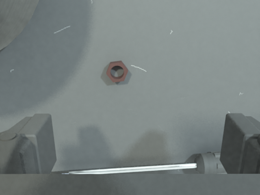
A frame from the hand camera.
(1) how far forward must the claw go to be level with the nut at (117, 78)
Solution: About 3.5 cm.
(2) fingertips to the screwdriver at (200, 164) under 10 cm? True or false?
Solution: True.
